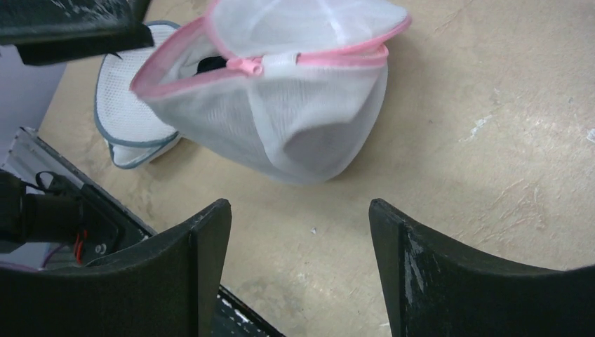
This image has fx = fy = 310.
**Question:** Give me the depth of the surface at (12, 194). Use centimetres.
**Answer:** about 34.3 centimetres

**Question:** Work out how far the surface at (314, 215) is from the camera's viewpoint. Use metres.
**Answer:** about 0.284 metres

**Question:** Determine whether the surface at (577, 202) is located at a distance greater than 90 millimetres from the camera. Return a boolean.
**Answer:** true

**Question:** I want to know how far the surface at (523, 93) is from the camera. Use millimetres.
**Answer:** about 228 millimetres

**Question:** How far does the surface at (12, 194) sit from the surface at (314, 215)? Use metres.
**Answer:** about 0.346 metres

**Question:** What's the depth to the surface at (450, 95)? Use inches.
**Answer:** about 9.9 inches

